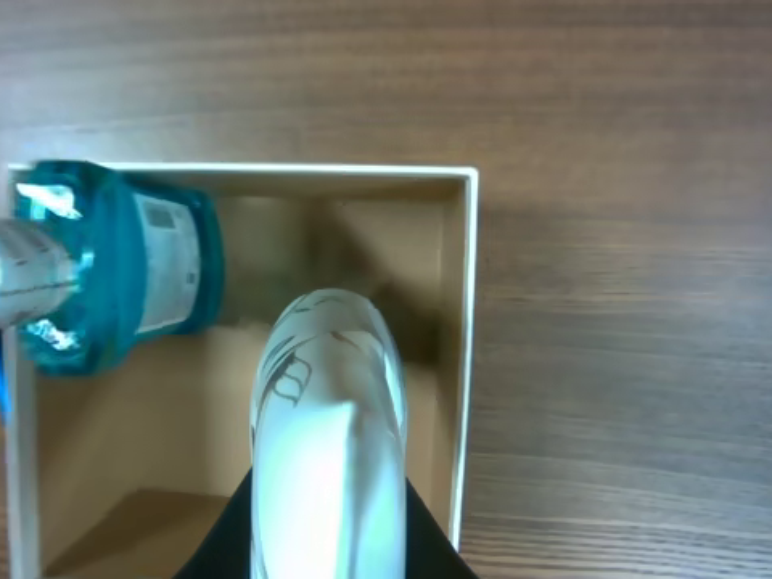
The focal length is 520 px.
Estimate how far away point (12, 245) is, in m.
0.143
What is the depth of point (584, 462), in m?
0.293
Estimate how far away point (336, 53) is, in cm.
29.1
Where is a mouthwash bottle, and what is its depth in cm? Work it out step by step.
Pixel: (94, 272)
Edge pixels: (38, 366), (91, 165)
Apparent size = sqrt((91 - 38)^2 + (366 - 165)^2) = 208 px
True size ≈ 7.3 cm
Distance from the camera = focal length * true size / apparent size = 520 * 7.3 / 208 = 18.2 cm
